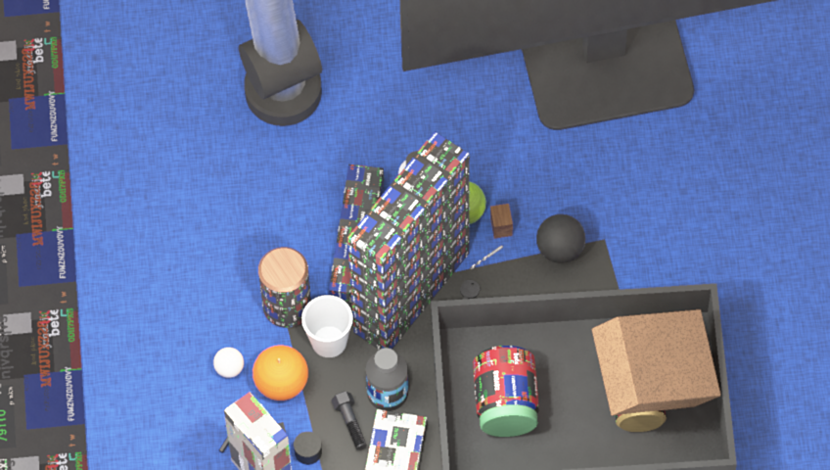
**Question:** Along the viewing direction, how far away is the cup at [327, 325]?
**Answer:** 4.9 m

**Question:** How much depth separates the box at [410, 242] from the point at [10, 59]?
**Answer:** 1.5 m

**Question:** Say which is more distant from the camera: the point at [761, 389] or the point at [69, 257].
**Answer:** the point at [69, 257]

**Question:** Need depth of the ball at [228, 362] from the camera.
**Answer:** 4.8 m

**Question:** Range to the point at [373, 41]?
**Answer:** 5.1 m

